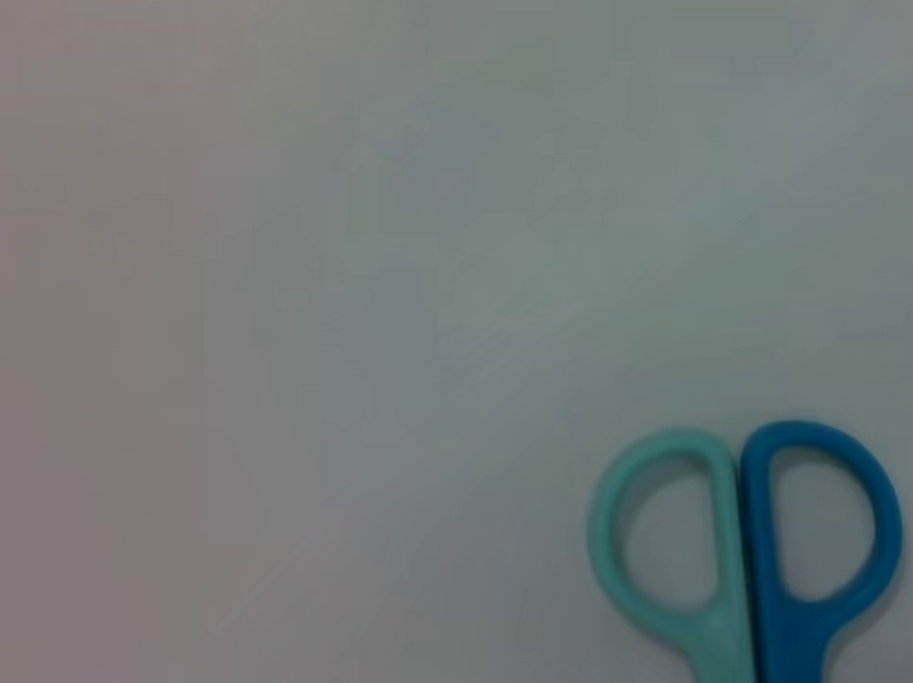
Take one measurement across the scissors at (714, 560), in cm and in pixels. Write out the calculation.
Actual span ≈ 5.3 cm
Endpoints: (591, 560), (899, 560)
Span in the image = 899 - 591 = 308 px
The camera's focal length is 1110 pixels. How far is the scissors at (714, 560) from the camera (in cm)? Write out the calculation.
Depth = focal length * actual span / span in the image = 1110 * 5.3 / 308 = 19.1 cm
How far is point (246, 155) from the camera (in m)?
0.208
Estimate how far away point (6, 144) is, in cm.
20.9
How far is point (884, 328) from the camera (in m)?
0.201
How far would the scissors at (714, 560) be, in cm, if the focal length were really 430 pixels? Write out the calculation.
Depth = focal length * actual span / span in the image = 430 * 5.3 / 308 = 7.4 cm
